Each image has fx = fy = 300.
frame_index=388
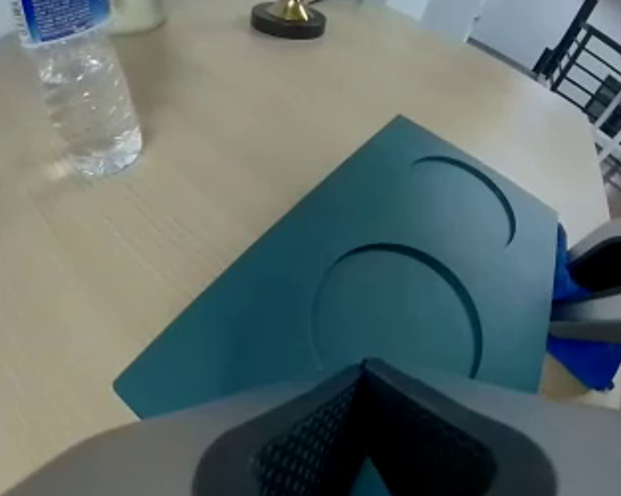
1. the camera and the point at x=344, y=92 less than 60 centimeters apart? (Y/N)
Y
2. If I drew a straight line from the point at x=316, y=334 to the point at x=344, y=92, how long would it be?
Estimated: 32.8 centimeters.
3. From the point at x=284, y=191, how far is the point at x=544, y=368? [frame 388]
Best guess: 25.4 centimeters.
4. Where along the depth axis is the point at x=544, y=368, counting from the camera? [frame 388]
About 18.5 centimeters from the camera.
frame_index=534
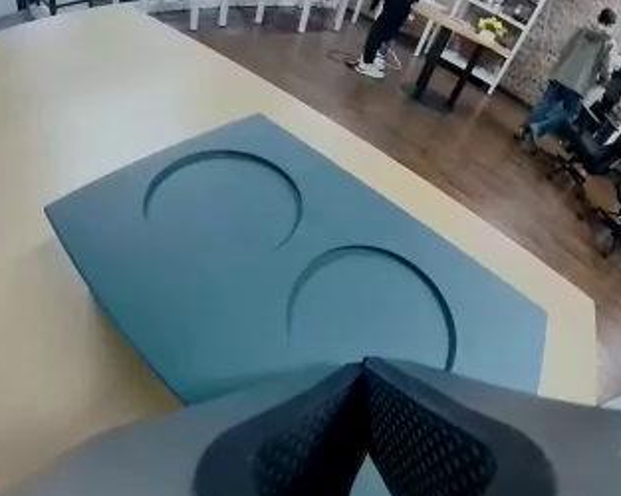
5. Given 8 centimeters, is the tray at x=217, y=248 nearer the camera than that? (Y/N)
N
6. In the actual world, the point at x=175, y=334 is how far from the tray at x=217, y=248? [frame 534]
About 4.1 centimeters.
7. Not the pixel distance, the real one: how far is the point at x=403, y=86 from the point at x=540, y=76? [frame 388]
Approximately 425.5 centimeters.
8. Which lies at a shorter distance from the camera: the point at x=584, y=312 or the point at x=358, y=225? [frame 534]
The point at x=358, y=225, by the look of it.
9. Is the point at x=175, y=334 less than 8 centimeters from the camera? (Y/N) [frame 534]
N
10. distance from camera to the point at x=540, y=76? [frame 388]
That's 283.4 centimeters.
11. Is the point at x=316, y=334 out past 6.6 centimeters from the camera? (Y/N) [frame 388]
Y
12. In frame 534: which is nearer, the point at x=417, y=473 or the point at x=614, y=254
It looks like the point at x=417, y=473 is nearer.
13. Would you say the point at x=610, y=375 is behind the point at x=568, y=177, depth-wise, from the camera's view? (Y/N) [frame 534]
N
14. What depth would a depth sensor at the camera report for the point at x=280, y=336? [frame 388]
The depth is 11.7 centimeters.
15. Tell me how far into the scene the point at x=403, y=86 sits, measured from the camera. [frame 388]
It's roughly 38.3 centimeters from the lens.
